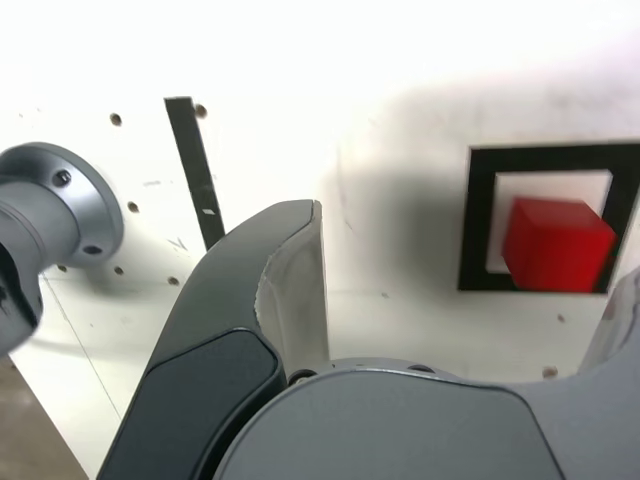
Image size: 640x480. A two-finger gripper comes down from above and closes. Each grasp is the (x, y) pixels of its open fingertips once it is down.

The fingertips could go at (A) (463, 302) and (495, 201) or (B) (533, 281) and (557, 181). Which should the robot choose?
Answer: B

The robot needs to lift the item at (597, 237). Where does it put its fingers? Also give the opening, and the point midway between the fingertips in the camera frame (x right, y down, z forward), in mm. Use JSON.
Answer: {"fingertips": [[477, 254], [611, 192]], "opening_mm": 80, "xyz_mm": [136, -9, 236]}

